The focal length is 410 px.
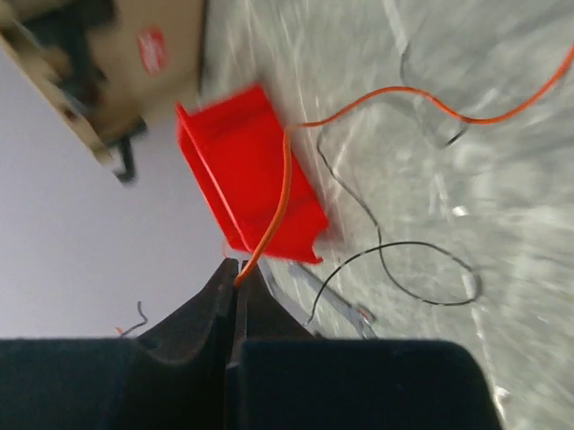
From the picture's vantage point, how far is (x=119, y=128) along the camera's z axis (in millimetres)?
476

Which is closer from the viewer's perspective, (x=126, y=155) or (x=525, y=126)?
(x=525, y=126)

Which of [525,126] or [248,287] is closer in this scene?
[248,287]

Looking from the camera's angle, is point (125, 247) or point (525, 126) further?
point (125, 247)

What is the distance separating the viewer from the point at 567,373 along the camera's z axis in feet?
0.661

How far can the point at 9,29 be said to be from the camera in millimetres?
240

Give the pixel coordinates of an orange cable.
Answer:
(451, 112)

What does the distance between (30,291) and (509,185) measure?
712mm

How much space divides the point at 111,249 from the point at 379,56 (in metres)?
0.602

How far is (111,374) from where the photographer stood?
30 mm

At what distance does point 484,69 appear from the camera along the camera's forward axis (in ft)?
0.536

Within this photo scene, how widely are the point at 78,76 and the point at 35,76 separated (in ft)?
0.233

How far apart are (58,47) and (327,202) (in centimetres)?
24.1

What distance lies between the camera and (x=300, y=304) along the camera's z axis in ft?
2.221

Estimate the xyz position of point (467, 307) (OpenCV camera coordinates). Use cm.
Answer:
(10.7, 5.5, 25.0)

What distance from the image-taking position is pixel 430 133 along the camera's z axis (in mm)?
207

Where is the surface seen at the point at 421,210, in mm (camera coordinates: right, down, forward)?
(79, -3, 246)

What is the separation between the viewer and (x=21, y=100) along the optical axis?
593mm
